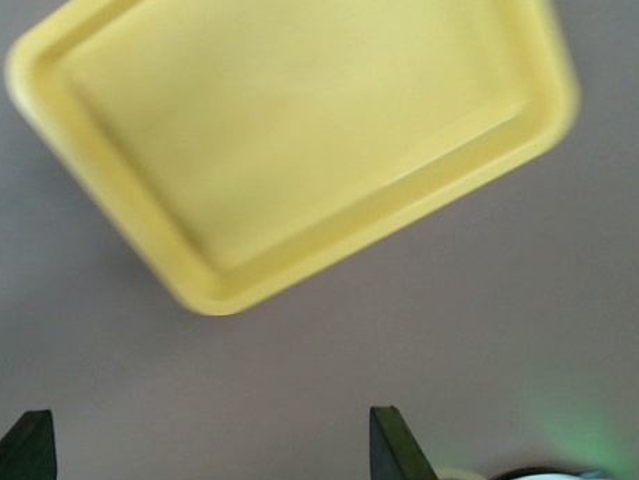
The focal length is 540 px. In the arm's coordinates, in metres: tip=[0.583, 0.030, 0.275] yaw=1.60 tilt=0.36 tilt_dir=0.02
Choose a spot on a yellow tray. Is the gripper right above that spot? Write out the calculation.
Yellow tray: at (314, 62)
Spot straight below the gripper: (230, 134)
Offset right in the image: about 0.062 m
Offset up in the image: about 0.053 m
Image right, in the arm's axes = (cos(yaw), sin(yaw)) = (cos(1.60), sin(1.60)) = (-0.029, 1.000)
Image up, in the arm's axes = (-sin(yaw), cos(yaw)) = (-1.000, -0.029)
Move = offset right * image right + offset up * image up = 0.062 * (-0.029, 1.000) + 0.053 * (-1.000, -0.029) = (-0.055, 0.060) m
New position = tip + move = (0.583, 0.030) + (-0.055, 0.060) = (0.528, 0.090) m
Length of the move = sqrt((-0.055)^2 + 0.060^2) = 0.081 m
Lined up (within 0.02 m)? 0.081 >= 0.02, so no
